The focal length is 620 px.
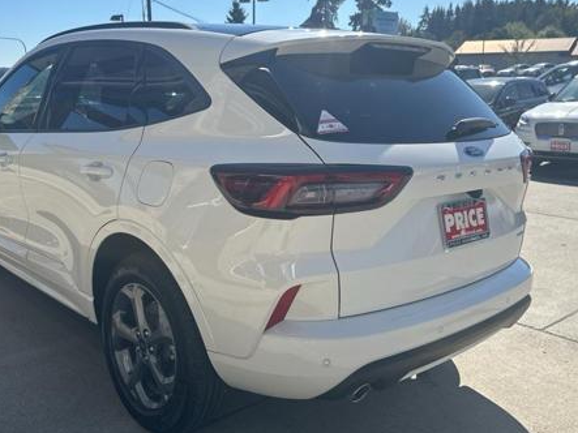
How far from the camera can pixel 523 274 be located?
119 inches

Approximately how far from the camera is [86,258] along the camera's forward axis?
3.06 m

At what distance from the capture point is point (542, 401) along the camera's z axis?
327 centimetres

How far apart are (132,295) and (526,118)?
975 centimetres

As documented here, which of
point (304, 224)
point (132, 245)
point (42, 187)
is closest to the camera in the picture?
point (304, 224)

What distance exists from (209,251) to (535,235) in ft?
16.8

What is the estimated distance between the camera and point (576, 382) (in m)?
3.48

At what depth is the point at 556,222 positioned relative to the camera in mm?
7190

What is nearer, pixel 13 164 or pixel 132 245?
pixel 132 245

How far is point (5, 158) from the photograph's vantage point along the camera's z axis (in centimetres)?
379

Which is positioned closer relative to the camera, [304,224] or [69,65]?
[304,224]

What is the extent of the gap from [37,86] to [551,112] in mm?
9364

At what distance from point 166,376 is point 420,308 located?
3.91ft

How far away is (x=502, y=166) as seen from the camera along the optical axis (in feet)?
9.21

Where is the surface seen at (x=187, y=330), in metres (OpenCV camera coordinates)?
(-0.42, 0.47, 2.50)

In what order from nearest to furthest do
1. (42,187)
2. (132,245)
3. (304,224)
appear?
1. (304,224)
2. (132,245)
3. (42,187)

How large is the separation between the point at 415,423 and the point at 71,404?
1.73m

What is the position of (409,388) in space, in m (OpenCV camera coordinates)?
(0.65, 0.93, 3.40)

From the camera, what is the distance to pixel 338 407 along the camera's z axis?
3.18m

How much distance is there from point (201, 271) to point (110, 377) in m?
1.35

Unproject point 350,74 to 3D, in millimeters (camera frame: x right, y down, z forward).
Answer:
(252, -589, 2592)

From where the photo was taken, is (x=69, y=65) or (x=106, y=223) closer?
(x=106, y=223)

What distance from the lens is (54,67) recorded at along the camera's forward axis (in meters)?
3.57
